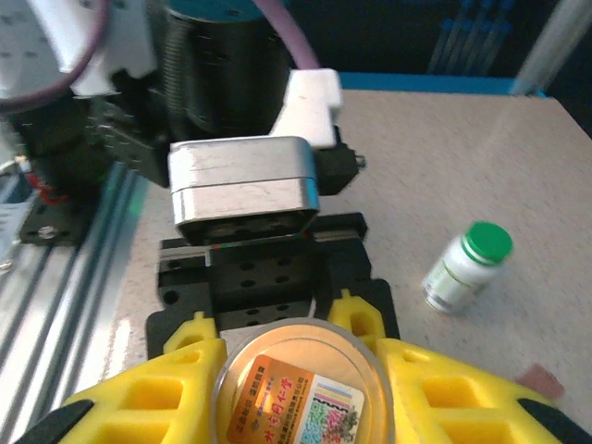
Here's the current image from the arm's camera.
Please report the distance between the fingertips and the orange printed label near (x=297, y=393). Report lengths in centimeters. Estimated at 2.0 cm.
